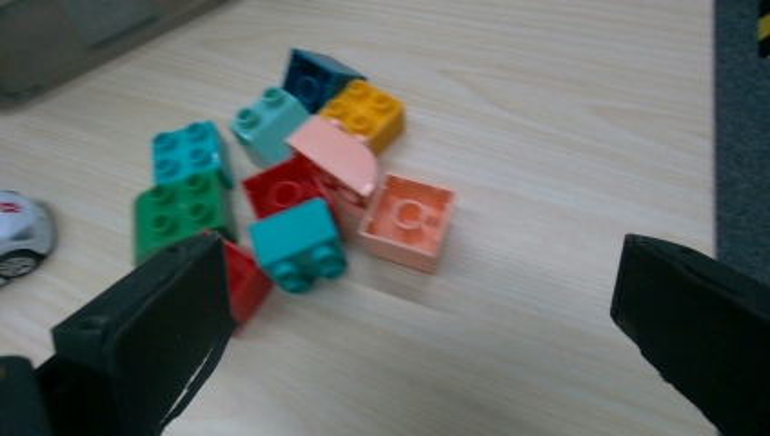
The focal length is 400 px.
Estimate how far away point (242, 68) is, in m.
0.24
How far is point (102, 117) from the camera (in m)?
0.23
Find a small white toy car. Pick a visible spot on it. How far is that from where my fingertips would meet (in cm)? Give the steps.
Where the fingertips would meet: pixel (415, 240), depth ~ 11.2 cm
Small white toy car: pixel (20, 235), depth ~ 17.8 cm
Forward = object depth - fingertip depth = 17.8 - 11.2 = 6.6 cm
Right of the fingertips ~ -17.4 cm
Down from the fingertips ~ 0.1 cm
Total distance = sqrt(forward**2 + right**2 + down**2) = sqrt(6.6**2 + (-17.4)**2 + 0.1**2) = 18.6 cm
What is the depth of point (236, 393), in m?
0.16
